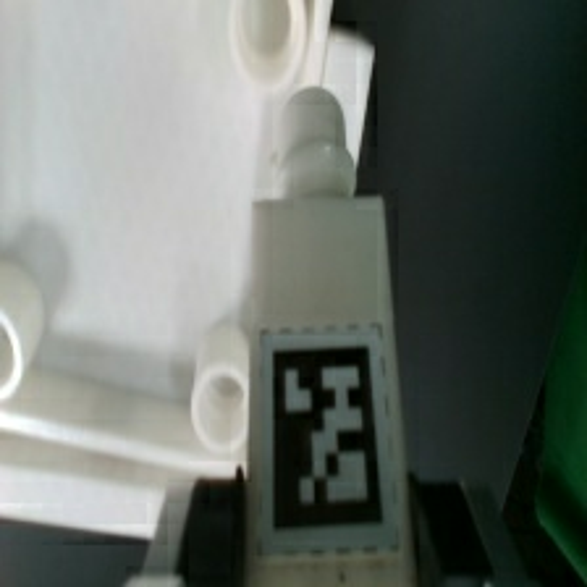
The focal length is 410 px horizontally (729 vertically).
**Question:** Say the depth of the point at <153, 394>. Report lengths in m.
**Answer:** 0.242 m, roughly.

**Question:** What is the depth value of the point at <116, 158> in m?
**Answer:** It's roughly 0.207 m from the lens.

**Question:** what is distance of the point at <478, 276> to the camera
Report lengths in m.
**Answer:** That's 0.246 m.

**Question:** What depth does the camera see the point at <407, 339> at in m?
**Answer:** I'd estimate 0.252 m.

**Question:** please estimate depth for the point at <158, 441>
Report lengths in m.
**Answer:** Roughly 0.225 m.

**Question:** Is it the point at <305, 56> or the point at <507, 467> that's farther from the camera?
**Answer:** Probably the point at <507, 467>.

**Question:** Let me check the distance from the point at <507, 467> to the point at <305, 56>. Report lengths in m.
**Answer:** approx 0.215 m

